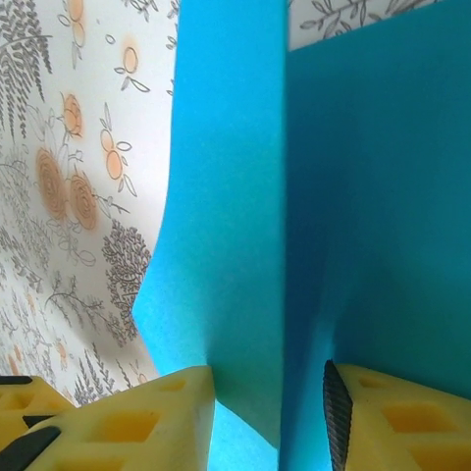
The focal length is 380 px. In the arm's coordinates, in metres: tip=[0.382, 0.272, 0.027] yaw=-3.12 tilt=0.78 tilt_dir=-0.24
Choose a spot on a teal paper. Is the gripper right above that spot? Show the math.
Teal paper: pixel (421, 196)
Going straight down, the gripper lands at: (273, 380)
Offset right in the image ≈ 0.028 m
Offset up in the image ≈ 0.046 m
Image right, in the arm's axes = (cos(yaw), sin(yaw)) = (cos(-3.12), sin(-3.12)) = (-1.000, -0.022)
Image up, in the arm's axes = (-sin(yaw), cos(yaw)) = (0.022, -1.000)
Move = offset right * image right + offset up * image up = 0.028 * (-1.000, -0.022) + 0.046 * (0.022, -1.000) = (-0.027, -0.047) m
New position = tip + move = (0.382, 0.272) + (-0.027, -0.047) = (0.355, 0.225) m
Length of the move = sqrt((-0.027)^2 + (-0.047)^2) = 0.054 m
Lined up (within 0.02 m)? 0.054 >= 0.02, so no
